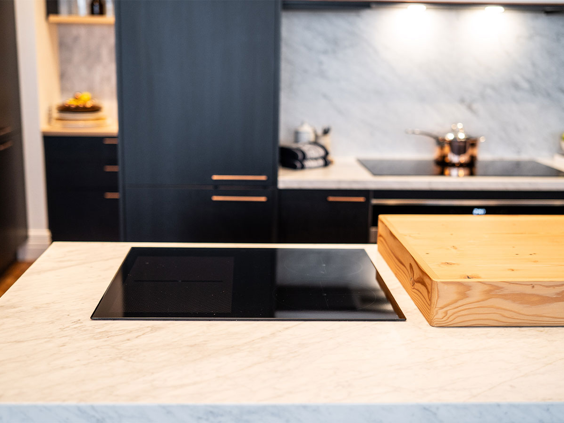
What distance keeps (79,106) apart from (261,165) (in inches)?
64.2

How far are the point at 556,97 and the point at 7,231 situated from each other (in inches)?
131

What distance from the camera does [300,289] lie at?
4.59ft

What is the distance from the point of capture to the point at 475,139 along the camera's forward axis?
3293mm

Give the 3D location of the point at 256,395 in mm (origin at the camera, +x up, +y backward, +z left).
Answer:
(-289, -964, 40)

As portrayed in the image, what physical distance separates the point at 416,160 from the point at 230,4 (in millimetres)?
1366

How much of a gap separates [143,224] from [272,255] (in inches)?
57.2

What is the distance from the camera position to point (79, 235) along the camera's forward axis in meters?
4.00

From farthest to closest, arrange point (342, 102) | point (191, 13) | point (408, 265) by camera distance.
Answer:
point (342, 102) → point (191, 13) → point (408, 265)

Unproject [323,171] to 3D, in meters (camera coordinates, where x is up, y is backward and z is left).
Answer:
(0.20, -3.08, -0.21)

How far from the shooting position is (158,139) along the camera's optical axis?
2.86 metres

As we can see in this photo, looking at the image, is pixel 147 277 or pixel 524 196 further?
pixel 524 196

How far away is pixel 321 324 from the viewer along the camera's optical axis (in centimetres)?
123

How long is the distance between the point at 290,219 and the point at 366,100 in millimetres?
941

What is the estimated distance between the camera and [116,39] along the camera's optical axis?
2.76 metres

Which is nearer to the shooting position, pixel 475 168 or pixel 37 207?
pixel 475 168

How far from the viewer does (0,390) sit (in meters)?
0.97

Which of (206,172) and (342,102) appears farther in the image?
(342,102)

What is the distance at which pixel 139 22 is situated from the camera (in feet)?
9.05

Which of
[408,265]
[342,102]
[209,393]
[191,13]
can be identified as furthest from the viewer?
[342,102]

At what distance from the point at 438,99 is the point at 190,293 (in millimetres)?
2517

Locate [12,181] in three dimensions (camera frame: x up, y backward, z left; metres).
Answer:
(0.18, -3.78, 1.66)

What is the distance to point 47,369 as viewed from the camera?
1033 millimetres
